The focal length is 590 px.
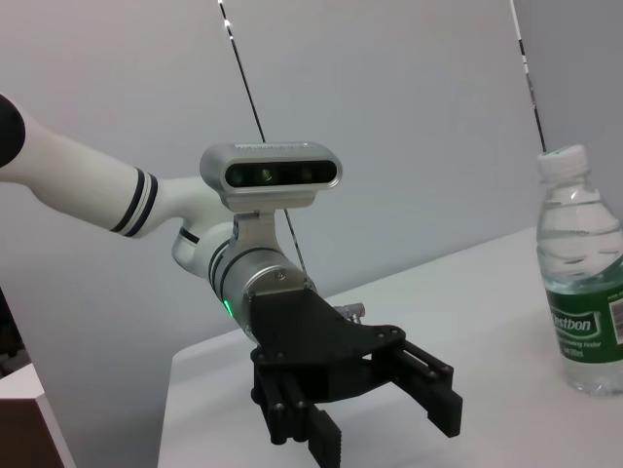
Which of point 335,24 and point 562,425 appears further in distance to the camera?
point 335,24

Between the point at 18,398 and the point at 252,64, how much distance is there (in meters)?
1.09

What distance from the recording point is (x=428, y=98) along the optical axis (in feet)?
2.86

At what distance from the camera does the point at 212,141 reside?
0.84 m

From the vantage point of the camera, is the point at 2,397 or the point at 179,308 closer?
the point at 179,308

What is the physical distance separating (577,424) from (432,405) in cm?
15.6

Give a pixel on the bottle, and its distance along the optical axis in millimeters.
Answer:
[584,283], 407 millimeters

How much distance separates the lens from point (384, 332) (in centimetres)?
34.5

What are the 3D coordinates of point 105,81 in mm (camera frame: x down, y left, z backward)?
(-206, 285, -799)

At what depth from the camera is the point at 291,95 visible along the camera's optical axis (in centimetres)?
84.0

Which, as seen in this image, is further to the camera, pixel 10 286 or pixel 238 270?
pixel 10 286

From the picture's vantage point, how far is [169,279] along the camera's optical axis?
854 mm

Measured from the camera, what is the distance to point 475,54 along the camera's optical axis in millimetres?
869

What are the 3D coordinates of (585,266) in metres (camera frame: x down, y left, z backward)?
(0.021, -0.182, -0.405)

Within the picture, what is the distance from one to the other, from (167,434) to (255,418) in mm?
94

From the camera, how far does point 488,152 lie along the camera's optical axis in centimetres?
89.9

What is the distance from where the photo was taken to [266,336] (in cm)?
33.9

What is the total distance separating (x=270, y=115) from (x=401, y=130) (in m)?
0.20
